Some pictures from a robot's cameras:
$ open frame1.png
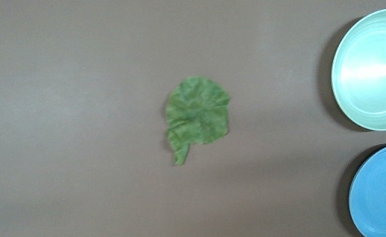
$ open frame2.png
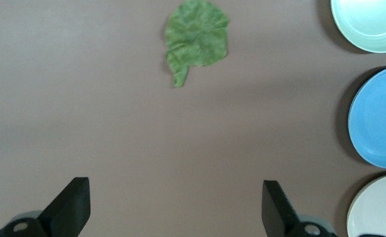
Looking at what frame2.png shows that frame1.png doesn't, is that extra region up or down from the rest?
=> Down
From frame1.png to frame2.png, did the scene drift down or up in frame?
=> Up
